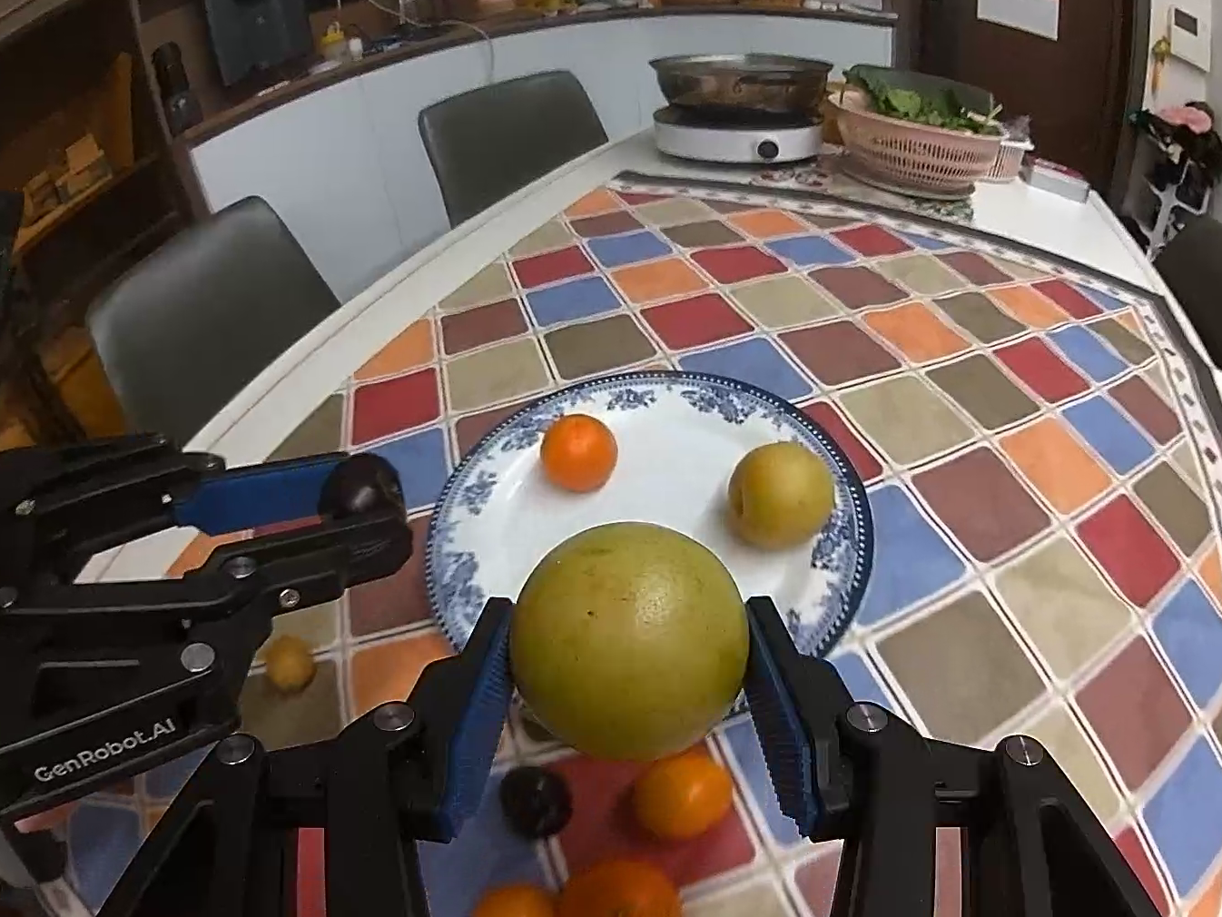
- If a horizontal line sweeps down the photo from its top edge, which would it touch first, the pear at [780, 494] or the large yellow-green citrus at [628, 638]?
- The pear
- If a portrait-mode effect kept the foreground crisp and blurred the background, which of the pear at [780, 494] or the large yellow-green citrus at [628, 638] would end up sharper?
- The large yellow-green citrus
